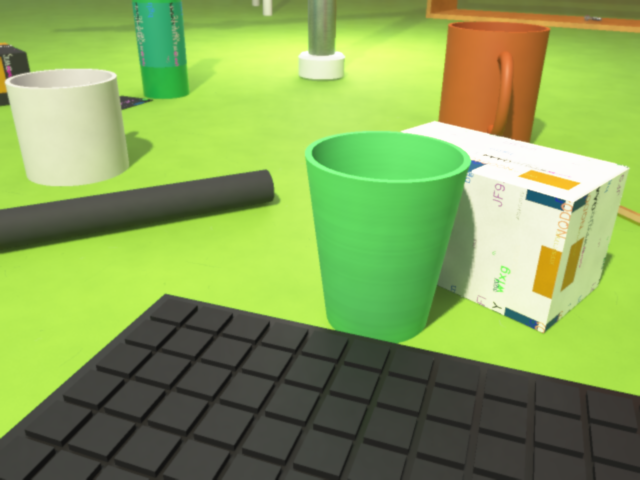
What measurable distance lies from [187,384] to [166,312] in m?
0.054

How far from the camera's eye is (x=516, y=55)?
49.2cm

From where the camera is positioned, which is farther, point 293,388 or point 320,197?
point 320,197

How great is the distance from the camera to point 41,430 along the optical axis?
0.662 feet

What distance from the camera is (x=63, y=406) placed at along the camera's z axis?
0.697ft

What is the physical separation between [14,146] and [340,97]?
396 mm

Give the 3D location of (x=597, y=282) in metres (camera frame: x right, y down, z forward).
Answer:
(0.158, 0.024, 0.324)

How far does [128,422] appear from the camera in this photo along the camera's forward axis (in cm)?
20.6

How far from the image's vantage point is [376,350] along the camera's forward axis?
24.5 centimetres

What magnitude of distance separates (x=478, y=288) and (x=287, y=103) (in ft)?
1.577

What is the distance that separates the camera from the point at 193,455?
0.192m

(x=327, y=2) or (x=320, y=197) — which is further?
(x=327, y=2)

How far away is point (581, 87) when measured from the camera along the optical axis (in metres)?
0.836

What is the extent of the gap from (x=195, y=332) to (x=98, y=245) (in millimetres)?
146

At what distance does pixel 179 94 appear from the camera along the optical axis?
0.744m

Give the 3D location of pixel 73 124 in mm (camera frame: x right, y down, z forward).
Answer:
(-191, -89, 441)
